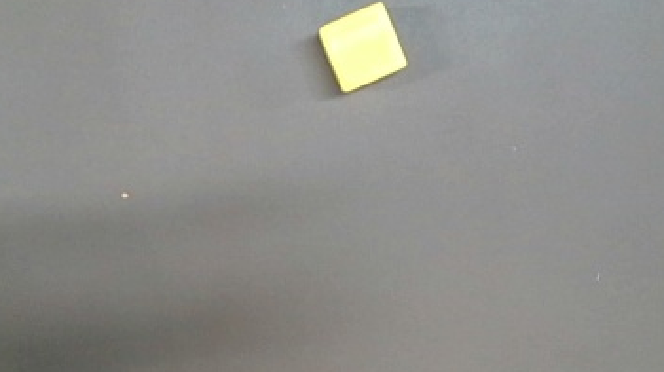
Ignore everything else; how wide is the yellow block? 51 millimeters
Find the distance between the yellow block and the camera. 530 millimeters
